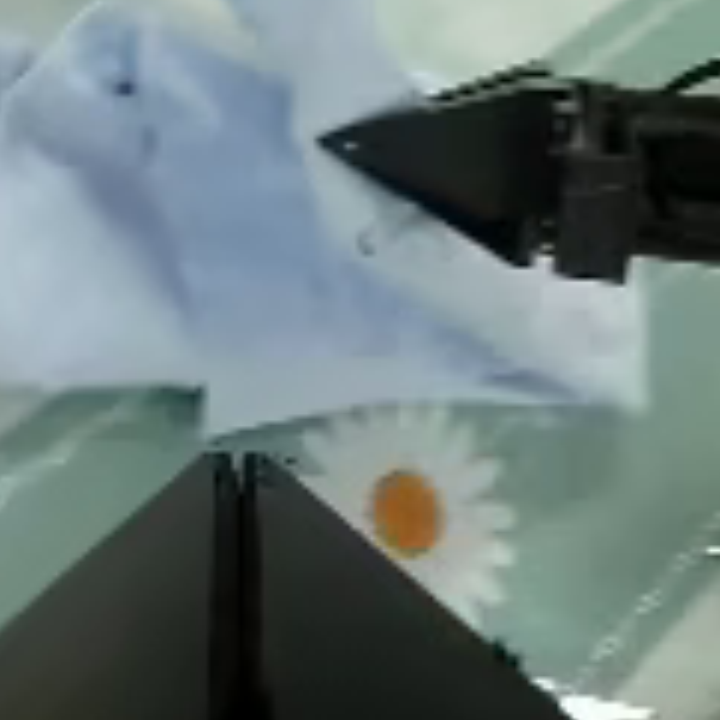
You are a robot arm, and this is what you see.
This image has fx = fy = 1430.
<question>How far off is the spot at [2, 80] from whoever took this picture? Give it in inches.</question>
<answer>22.6 inches</answer>
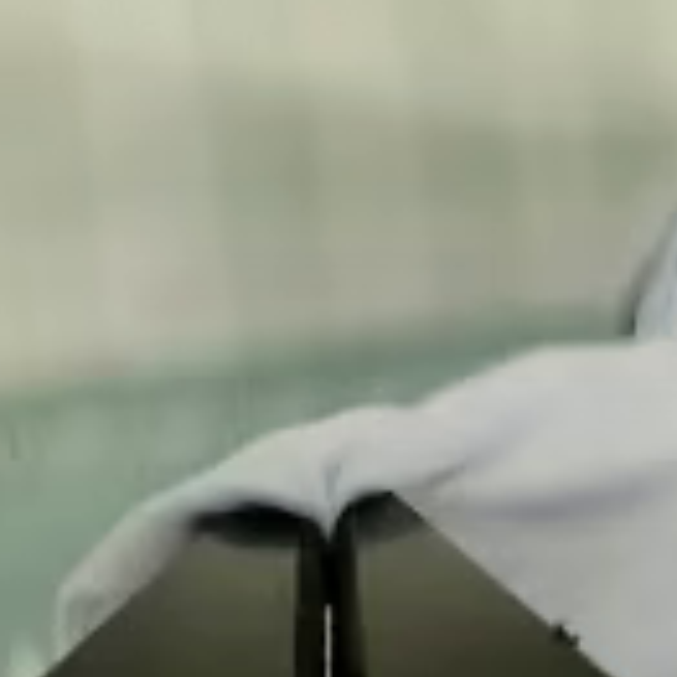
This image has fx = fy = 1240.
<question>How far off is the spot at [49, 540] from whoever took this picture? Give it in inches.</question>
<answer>14.1 inches</answer>
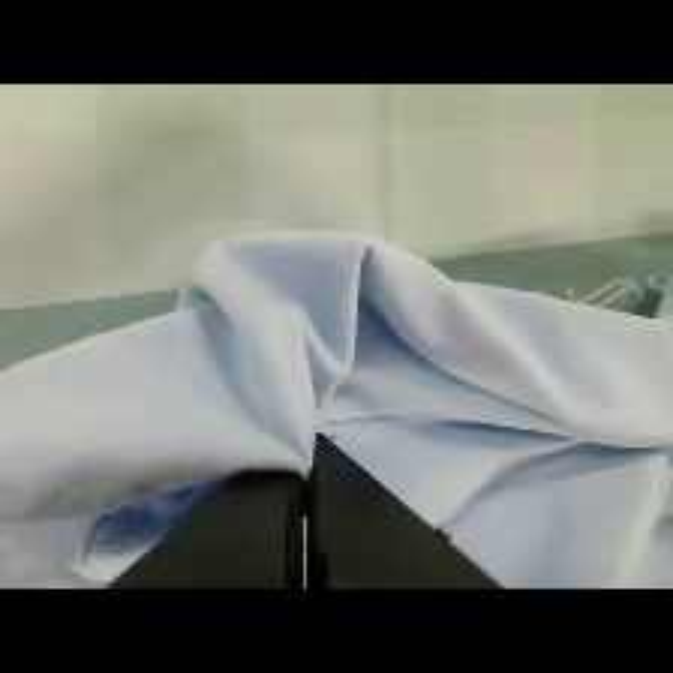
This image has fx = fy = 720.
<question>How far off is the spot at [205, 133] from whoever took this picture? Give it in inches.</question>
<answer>7.8 inches</answer>
